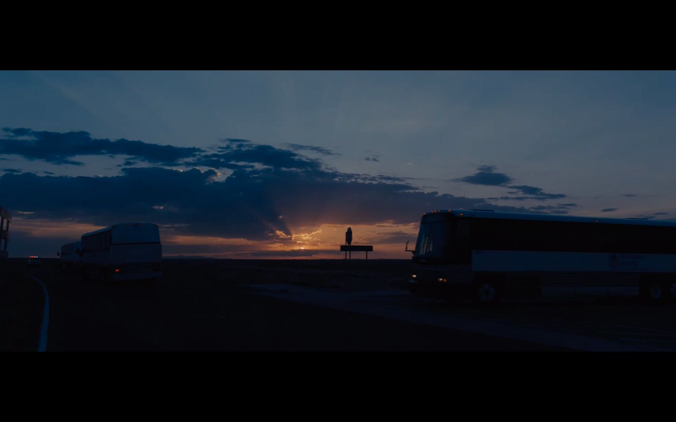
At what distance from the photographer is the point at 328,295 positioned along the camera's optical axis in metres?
25.8

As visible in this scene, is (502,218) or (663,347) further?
(502,218)

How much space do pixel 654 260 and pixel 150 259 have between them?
2557 centimetres

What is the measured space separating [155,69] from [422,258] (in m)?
15.5

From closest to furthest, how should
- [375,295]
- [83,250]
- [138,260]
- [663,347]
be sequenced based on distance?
[663,347] < [375,295] < [138,260] < [83,250]

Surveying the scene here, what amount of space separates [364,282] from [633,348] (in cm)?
2876

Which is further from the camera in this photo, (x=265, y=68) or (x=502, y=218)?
(x=502, y=218)

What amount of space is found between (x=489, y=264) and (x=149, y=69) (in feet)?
53.0

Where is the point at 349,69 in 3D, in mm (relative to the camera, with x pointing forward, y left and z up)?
(8312, -175, 2132)

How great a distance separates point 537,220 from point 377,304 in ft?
24.6

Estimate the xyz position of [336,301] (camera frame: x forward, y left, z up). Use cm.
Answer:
(2244, 4, -368)

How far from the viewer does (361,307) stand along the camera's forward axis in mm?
19703

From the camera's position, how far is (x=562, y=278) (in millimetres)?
22531

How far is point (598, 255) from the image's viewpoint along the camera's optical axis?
2341 centimetres

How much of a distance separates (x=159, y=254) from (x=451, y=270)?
18114mm

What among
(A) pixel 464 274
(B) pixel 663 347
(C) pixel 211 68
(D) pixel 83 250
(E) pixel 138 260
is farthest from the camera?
(D) pixel 83 250

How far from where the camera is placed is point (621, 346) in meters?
11.3

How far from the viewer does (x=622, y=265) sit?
78.1 feet

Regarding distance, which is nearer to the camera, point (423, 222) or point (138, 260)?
point (423, 222)

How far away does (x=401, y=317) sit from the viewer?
54.6 feet

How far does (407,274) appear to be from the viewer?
2420 inches

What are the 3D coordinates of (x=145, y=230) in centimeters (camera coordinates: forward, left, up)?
(3155, 1099, -110)

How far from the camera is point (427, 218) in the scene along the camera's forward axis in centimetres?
2242
